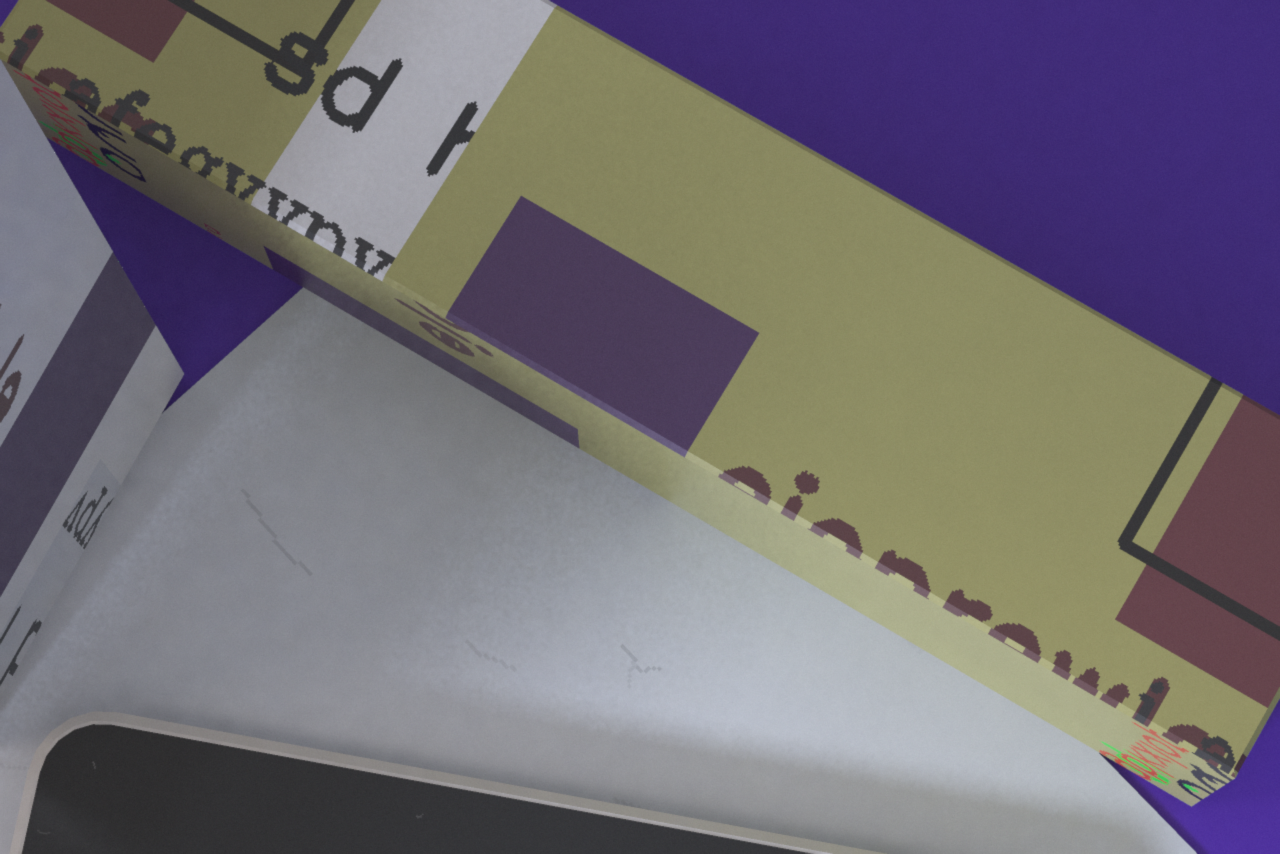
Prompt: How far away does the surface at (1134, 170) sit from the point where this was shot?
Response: Roughly 48.4 cm.

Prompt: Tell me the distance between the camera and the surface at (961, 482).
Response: Roughly 43.6 cm.

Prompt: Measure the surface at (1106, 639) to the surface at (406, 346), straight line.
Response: Roughly 11.2 cm.

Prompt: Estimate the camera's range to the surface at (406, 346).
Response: Roughly 47.6 cm.

